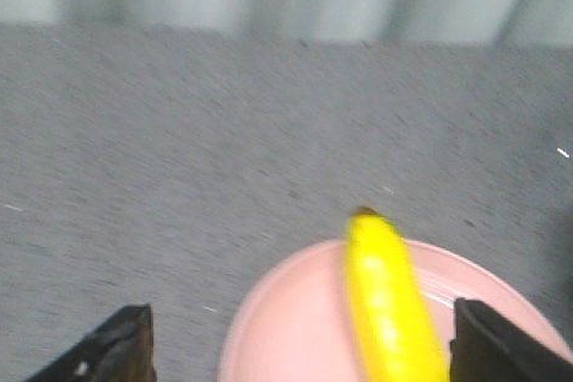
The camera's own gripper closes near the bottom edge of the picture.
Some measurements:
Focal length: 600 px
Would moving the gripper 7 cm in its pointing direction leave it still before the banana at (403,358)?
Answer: Yes.
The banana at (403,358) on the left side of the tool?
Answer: No.
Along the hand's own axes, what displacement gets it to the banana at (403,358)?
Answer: Right by 5.1 cm, down by 10.0 cm and forward by 14.8 cm.
